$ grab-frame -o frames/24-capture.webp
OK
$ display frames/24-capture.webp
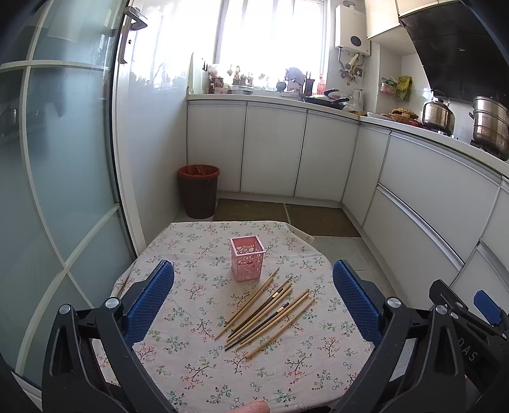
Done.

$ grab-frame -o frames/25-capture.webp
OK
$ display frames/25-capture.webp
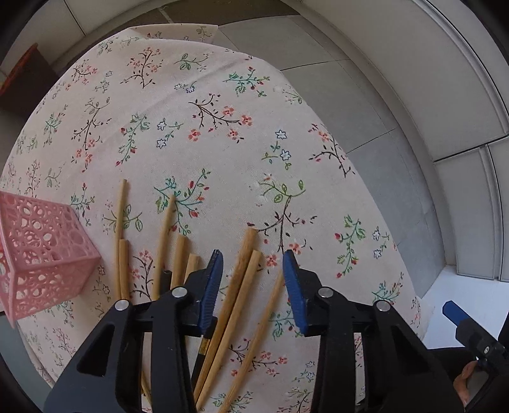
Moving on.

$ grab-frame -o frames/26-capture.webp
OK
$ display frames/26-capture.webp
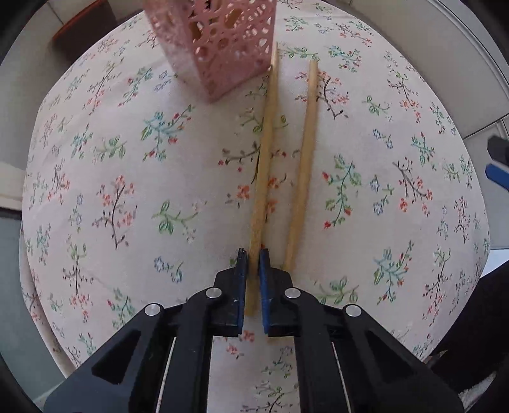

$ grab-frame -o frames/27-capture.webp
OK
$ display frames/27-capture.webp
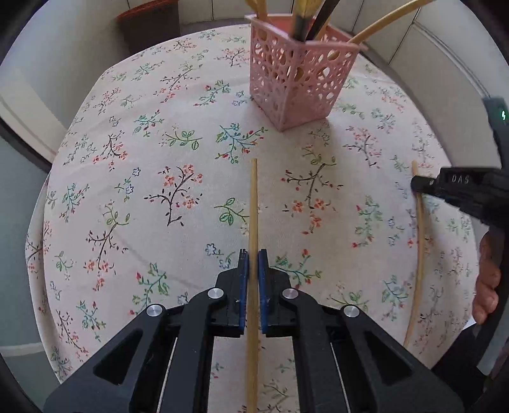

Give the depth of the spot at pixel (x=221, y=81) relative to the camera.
roughly 20.8 centimeters
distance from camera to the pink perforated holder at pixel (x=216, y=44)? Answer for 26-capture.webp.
roughly 8.9 centimeters
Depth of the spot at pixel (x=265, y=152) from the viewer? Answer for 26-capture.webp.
roughly 13.4 centimeters
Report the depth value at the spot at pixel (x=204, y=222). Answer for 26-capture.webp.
roughly 12.8 centimeters
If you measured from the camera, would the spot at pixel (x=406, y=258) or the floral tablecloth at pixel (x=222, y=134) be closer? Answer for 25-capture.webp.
the floral tablecloth at pixel (x=222, y=134)
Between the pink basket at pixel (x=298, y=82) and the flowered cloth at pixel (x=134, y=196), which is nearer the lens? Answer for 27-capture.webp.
the pink basket
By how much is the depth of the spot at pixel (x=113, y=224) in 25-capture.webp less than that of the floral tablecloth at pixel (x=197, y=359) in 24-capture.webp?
16.1 centimeters
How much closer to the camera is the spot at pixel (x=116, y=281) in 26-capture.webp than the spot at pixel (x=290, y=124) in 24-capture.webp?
109.9 centimeters
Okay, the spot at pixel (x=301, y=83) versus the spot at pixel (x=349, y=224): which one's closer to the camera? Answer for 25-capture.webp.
the spot at pixel (x=349, y=224)
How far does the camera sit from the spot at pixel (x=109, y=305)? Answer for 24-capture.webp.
roughly 6.1 centimeters
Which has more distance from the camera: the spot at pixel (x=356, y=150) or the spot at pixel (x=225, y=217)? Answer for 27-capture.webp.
the spot at pixel (x=356, y=150)
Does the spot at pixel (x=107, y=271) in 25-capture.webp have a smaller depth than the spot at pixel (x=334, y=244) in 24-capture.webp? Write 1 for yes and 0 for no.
1
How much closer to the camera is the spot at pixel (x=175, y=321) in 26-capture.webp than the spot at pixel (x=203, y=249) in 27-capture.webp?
8.6 centimeters
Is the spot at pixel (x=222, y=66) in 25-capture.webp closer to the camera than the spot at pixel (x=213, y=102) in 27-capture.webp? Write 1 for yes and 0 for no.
1
